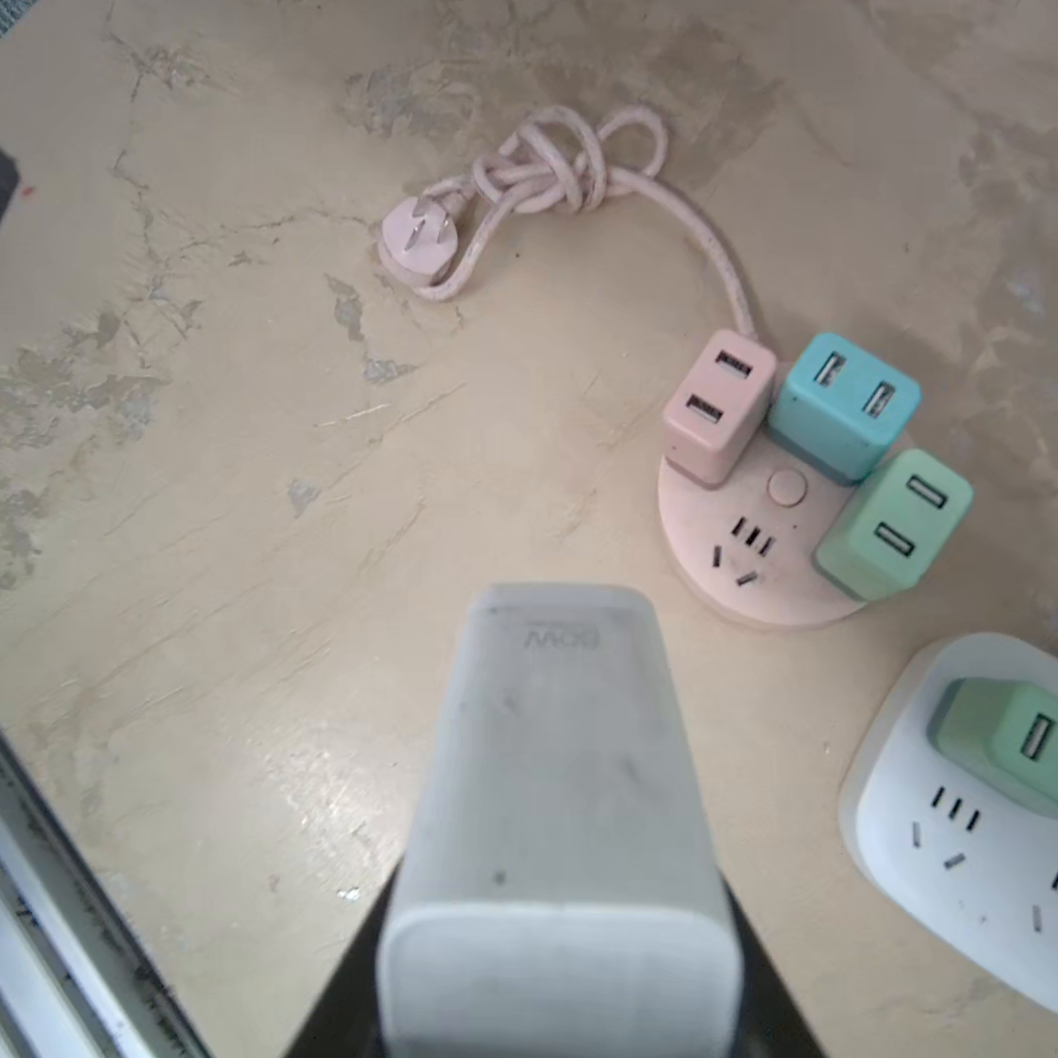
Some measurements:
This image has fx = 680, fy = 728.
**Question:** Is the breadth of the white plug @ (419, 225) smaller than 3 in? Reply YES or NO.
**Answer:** YES

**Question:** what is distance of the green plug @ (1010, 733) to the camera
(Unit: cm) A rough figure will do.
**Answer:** ~20 cm

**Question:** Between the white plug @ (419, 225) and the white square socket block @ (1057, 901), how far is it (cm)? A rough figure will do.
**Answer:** ~35 cm

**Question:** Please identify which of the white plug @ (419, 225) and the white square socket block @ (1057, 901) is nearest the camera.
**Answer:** The white square socket block

